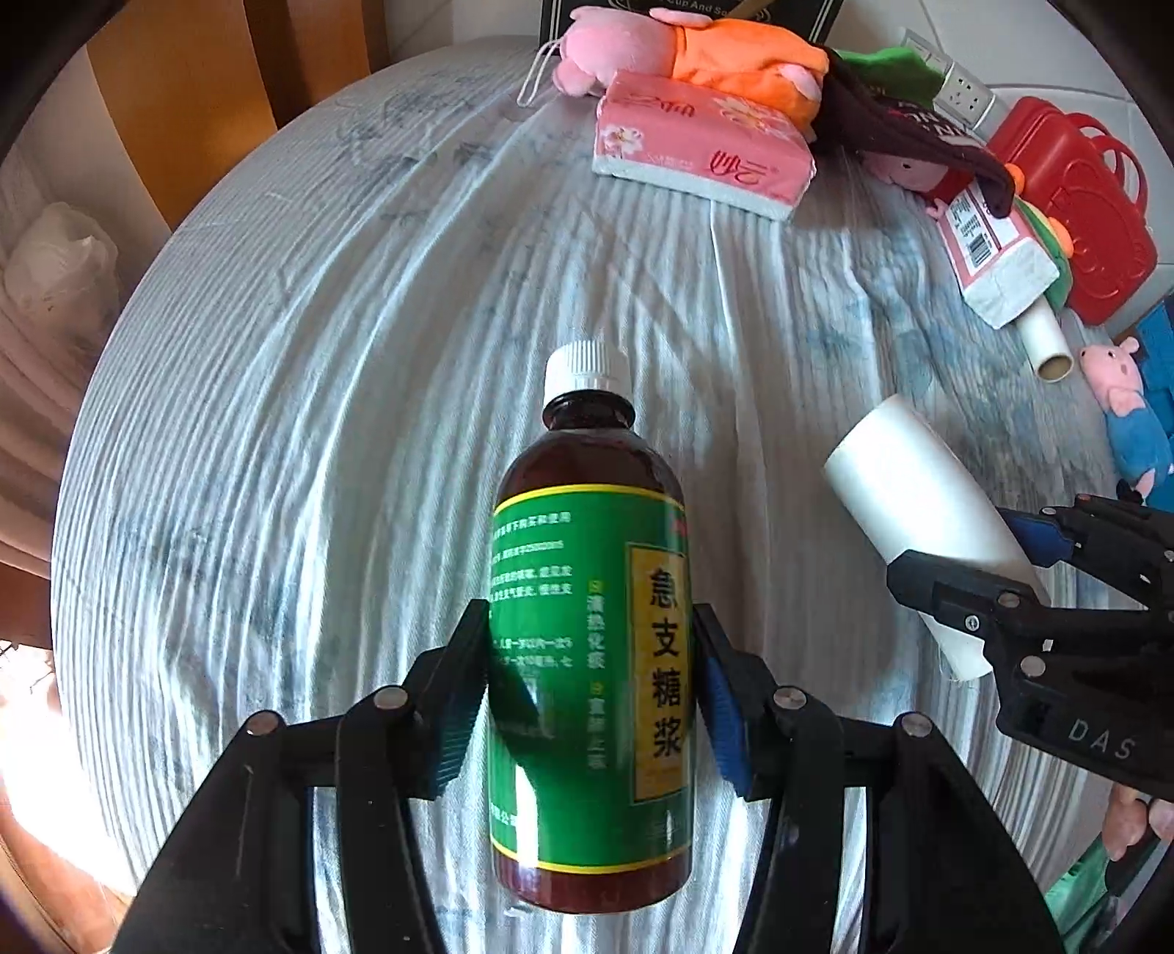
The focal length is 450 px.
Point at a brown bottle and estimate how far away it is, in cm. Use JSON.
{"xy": [588, 588], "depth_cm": 9.0}
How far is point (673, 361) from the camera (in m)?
0.170
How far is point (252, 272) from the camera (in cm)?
16.8
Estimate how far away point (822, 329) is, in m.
0.187
